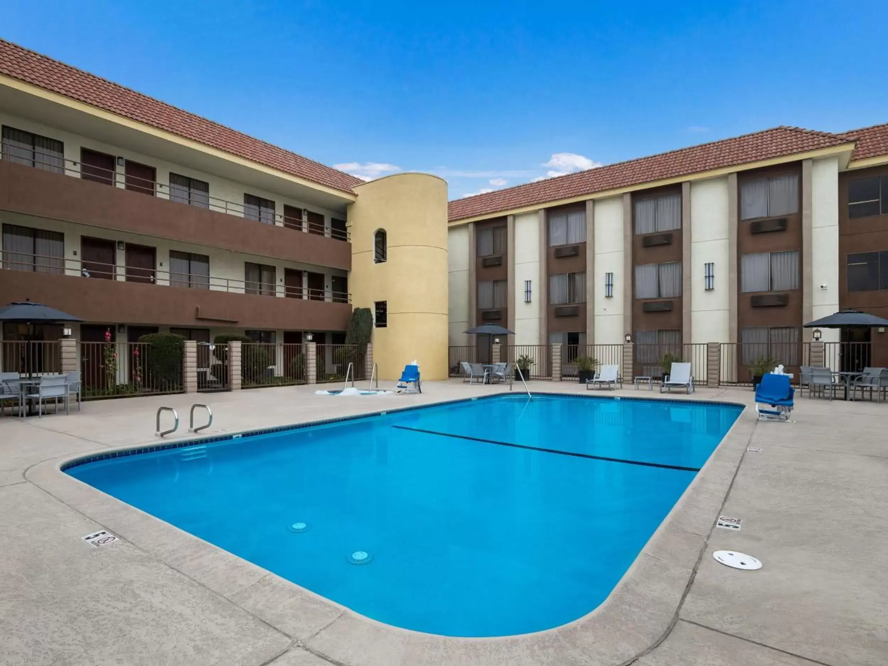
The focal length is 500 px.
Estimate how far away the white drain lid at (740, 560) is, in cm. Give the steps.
Edges: (712, 554), (762, 566)
True span ≈ 36.5 cm
Span in pixels = √((762 - 712)² + (566 - 554)²) = 51 px
Distance = focal length × true span / span in pixels = 500 × 36.5 / 51 = 357.8 cm
